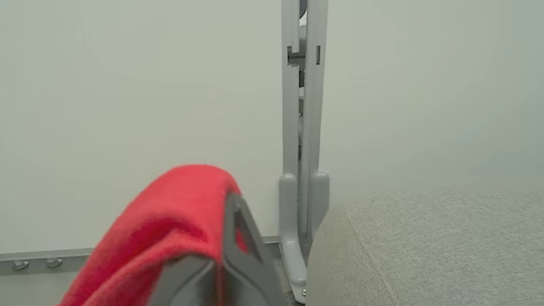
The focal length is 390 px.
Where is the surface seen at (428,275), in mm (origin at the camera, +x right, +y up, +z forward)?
(143, -114, 379)

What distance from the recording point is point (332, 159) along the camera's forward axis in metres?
0.841

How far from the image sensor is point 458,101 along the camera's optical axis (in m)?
0.828

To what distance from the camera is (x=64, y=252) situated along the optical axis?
0.833 meters

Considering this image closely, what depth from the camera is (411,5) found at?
750mm

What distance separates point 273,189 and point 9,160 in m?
0.570

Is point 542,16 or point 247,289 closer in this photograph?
point 247,289

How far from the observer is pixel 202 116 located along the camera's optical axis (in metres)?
0.771

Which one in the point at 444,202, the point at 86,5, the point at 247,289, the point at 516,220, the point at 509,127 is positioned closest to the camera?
the point at 247,289

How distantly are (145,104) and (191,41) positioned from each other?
15.2cm

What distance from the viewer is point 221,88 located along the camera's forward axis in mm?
757

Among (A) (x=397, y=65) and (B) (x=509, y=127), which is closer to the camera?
(A) (x=397, y=65)

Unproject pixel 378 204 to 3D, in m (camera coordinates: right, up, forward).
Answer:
(0.129, -0.066, 0.506)

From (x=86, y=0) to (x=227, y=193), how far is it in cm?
70.4

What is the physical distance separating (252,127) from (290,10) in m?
0.228

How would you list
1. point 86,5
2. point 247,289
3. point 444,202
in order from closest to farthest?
point 247,289 → point 444,202 → point 86,5

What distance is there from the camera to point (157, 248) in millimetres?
87

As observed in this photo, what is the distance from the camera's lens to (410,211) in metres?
0.475

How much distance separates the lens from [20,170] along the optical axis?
2.456 feet

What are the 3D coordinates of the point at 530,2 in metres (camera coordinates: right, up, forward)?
(0.458, 0.269, 0.775)

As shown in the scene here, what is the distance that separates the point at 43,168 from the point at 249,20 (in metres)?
0.522

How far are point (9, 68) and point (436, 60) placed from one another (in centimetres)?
81.5

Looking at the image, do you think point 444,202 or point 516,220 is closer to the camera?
point 516,220
